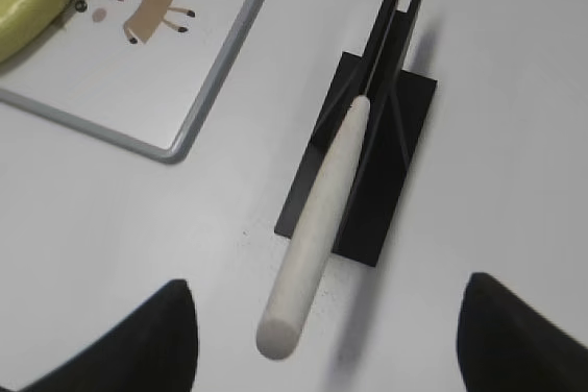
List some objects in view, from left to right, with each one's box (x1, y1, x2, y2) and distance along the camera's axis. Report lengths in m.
- white cylindrical rod: [256, 96, 370, 360], 0.216 m
- black rectangular stand: [274, 52, 437, 267], 0.335 m

